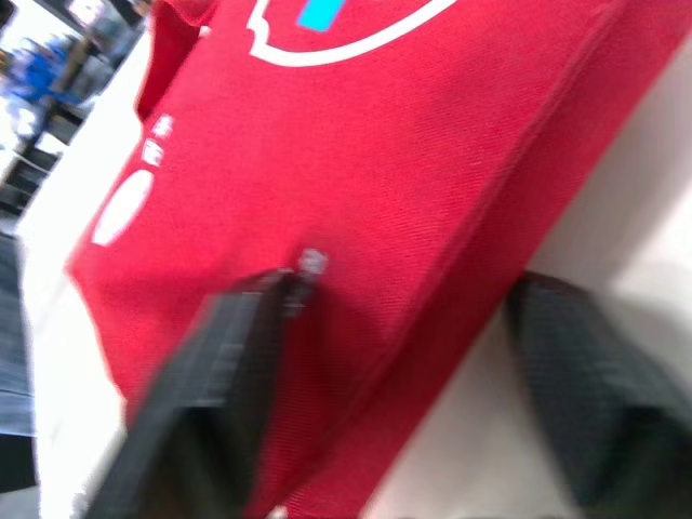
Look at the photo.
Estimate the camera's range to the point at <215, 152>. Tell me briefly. Depth: 14 cm.
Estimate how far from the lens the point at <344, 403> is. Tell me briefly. The point at <344, 403> sits about 8 cm away.
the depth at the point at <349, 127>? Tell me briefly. 11 cm, roughly.
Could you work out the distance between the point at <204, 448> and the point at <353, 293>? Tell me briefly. Around 4 cm.
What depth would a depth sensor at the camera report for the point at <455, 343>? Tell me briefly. 9 cm, roughly.
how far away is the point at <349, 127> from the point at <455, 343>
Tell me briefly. Best guess: 6 cm.
